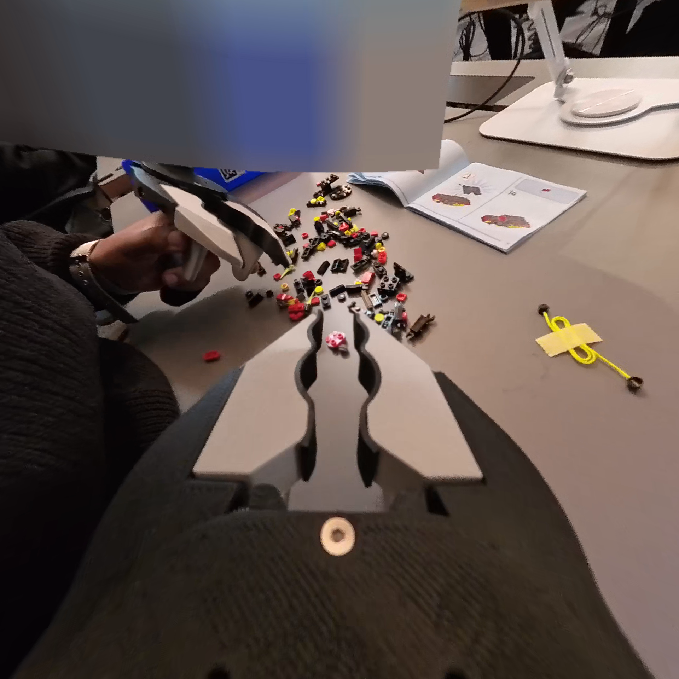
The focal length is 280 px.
Question: what depth is the dark sleeve @ (55, 367) at
Answer: 6.2 inches

Question: Estimate how far from the lens the spot at pixel (584, 172) is.
Answer: 11.2 inches

Question: How far from the camera would you say the open booklet @ (496, 205) is?
Answer: 11.4 inches

Question: Depth reading at the spot at pixel (131, 381)?
Answer: 9.4 inches

